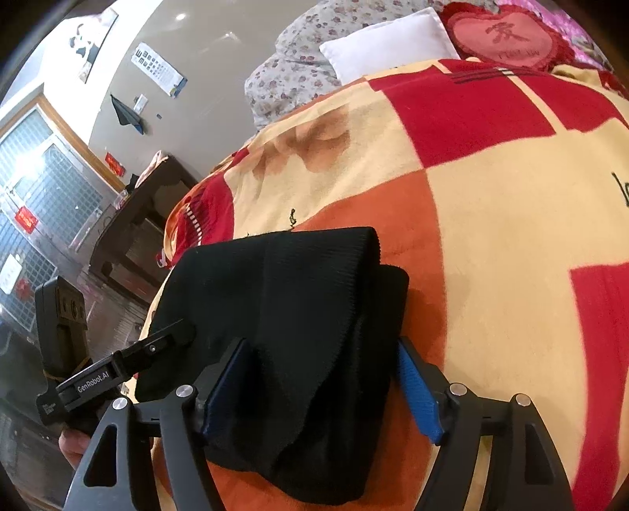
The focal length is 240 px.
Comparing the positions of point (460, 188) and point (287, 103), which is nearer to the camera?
point (460, 188)

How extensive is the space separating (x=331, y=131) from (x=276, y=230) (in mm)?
124

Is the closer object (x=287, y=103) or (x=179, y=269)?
(x=179, y=269)

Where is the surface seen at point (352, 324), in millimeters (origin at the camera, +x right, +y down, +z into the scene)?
(15, 18, 97)

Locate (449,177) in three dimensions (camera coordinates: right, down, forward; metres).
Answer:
(0.098, -0.075, 0.147)

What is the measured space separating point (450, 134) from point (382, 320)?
160 millimetres

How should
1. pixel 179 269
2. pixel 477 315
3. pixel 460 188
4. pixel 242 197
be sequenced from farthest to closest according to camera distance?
pixel 242 197 > pixel 179 269 > pixel 460 188 > pixel 477 315

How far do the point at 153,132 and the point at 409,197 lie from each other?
1.920m

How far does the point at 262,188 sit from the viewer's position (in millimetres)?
285

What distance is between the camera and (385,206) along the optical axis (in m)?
0.176

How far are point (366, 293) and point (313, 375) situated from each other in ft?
0.135

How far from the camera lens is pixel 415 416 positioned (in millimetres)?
77

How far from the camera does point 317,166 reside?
233 mm

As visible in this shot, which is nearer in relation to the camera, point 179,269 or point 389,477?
point 389,477

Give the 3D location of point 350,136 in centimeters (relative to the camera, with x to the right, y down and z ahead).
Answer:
(3.4, -13.9, 20.6)

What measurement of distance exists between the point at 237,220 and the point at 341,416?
29.2cm

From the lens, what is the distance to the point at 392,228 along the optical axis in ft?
0.542

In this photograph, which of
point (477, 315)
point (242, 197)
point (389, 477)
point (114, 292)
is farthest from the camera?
point (114, 292)

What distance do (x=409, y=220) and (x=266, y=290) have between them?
109 mm

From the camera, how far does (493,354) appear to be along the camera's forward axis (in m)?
0.090

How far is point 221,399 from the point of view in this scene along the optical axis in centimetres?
7.5

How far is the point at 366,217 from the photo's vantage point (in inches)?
7.19

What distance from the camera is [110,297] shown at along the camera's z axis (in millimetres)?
1632
